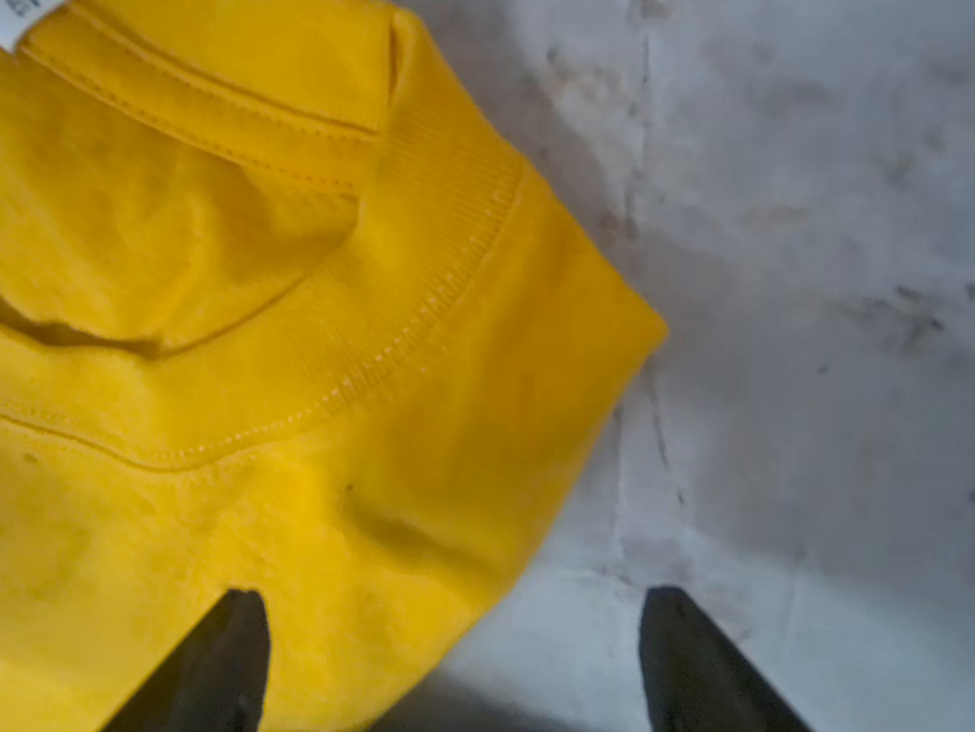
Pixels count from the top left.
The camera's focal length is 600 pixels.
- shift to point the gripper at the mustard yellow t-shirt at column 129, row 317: 6.2 cm to the left, 3.2 cm up
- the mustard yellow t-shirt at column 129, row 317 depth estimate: 11.2 cm
